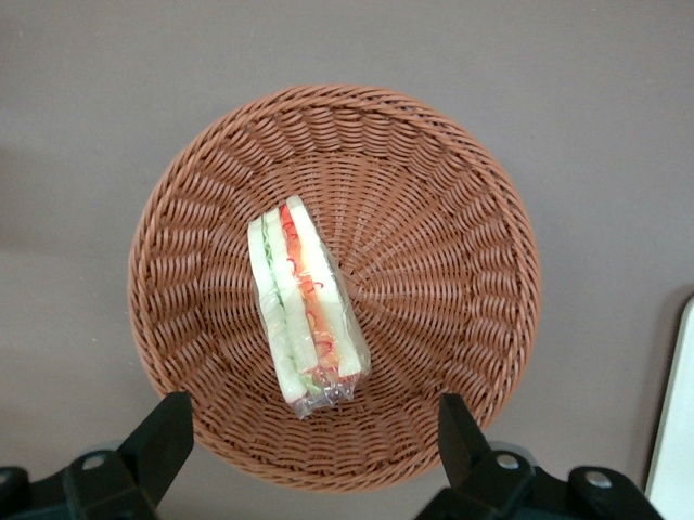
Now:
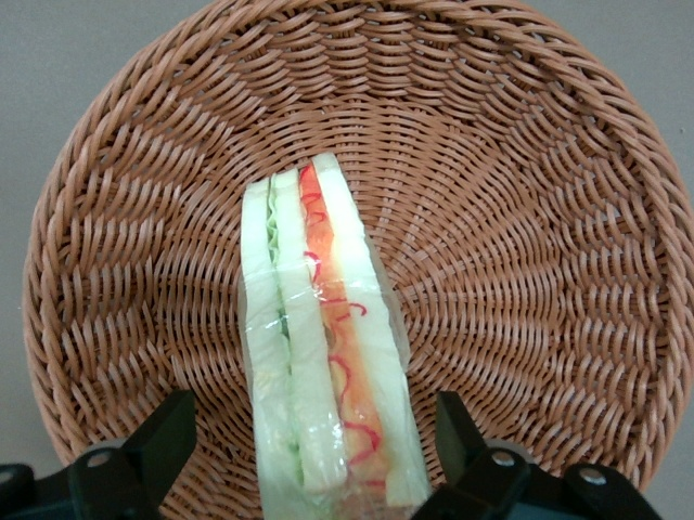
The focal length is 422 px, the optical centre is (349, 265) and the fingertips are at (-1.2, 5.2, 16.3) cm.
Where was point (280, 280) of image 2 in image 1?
[275, 276]
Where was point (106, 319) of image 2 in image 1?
[176, 319]
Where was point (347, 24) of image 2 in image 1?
[292, 118]
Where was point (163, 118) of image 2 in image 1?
[192, 192]
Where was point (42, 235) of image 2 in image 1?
[135, 272]
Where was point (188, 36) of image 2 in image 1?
[201, 144]
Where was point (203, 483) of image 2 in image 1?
[251, 416]
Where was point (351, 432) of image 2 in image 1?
[318, 345]
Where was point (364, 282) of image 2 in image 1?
[322, 269]
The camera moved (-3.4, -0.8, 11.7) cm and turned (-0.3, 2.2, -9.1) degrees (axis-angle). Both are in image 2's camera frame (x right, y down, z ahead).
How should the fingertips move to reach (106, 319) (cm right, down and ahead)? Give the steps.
In image 1: (176, 319)
Lens distortion: small
With the camera's turn undone = (176, 319) rotated by (0.3, -2.2, 9.1) degrees = (151, 288)
Disparity in x = 151 - 106 = 45 px
Pixels from centre = 151 - 349 = -198 px
Depth = (focal length × move right - pixels from centre × move ahead) / disparity = (422 × (-3.4) - (-198) × 11.7) / 45 = (-1434.8 - (-2316.6)) / 45 = 881.8 / 45 = 19.6 cm
Right of the camera = (x - centre x) × depth / focal length = (106 - 349) × 19.6 / 422 = -11.3 cm
Down from the camera = (y - centre y) × depth / focal length = (319 - 265) × 19.6 / 422 = 2.5 cm
From the fingertips = (right, down, depth) - fingertips = (-11.3, 2.5, 19.6) - (-1.2, 5.2, 16.3) = (-10.1, -2.7, 3.3) cm
Between the fingers? no
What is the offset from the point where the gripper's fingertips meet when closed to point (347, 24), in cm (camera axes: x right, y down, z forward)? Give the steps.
In image 1: (292, 118)
Lens distortion: small
With the camera's turn undone = (292, 118) rotated by (0.3, -2.2, 9.1) degrees = (300, 106)
Disparity in y = 106 - 24 = 82 px
Pixels from centre = 106 - 265 = -159 px
Depth = (focal length × move down - pixels from centre × move ahead) / disparity = (422 × (-0.8) - (-159) × 11.7) / 82 = (-337.6 - (-1860.3)) / 82 = 1522.7 / 82 = 18.6 cm
Right of the camera = (x - centre x) × depth / focal length = (347 - 349) × 18.6 / 422 = -0.1 cm
Down from the camera = (y - centre y) × depth / focal length = (24 - 265) × 18.6 / 422 = -10.6 cm
From the fingertips = (right, down, depth) - fingertips = (-0.1, -10.6, 18.6) - (-1.2, 5.2, 16.3) = (1.1, -15.8, 2.3) cm
Between the fingers? no
